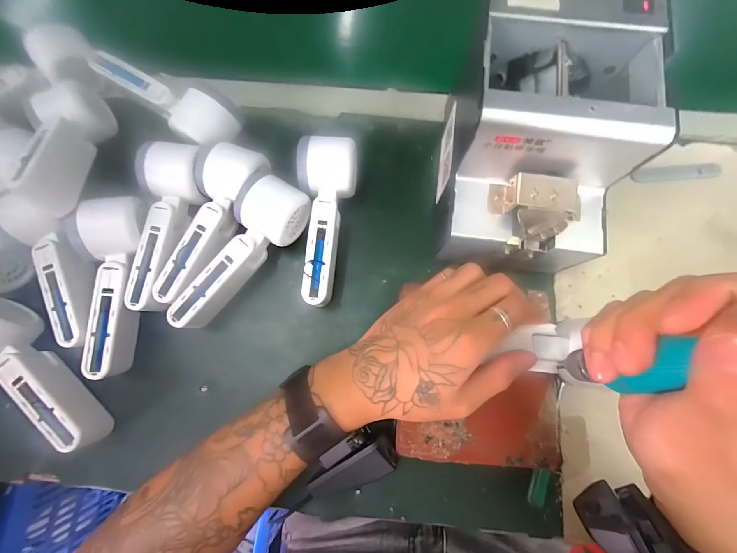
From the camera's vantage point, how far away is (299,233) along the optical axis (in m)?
0.330

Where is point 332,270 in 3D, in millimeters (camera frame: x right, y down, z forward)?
(-38, -6, 330)

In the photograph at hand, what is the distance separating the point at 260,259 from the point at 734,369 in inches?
12.54

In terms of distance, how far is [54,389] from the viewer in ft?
0.891

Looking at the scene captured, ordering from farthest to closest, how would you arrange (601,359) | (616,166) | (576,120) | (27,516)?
(27,516)
(616,166)
(576,120)
(601,359)

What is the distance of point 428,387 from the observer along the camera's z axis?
0.217m

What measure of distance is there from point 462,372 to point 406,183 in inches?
8.76

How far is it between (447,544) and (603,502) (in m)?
0.229

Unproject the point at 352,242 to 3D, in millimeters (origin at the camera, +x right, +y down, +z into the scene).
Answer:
(-17, -36, 340)

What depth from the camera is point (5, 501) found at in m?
0.535

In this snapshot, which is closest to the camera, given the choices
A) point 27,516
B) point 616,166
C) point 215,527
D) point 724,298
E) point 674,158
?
point 724,298

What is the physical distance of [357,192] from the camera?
349mm

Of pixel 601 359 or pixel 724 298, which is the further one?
pixel 601 359

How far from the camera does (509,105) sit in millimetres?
203

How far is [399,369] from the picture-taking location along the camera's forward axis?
0.224 m

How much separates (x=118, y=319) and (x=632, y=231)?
511 mm

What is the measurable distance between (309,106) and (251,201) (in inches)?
5.98

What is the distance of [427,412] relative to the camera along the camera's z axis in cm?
22.3

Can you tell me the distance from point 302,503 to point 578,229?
33.1 cm

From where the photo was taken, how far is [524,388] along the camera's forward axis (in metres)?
0.269

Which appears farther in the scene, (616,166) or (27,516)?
(27,516)

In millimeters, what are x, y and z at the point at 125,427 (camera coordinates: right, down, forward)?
(-225, 140, 296)
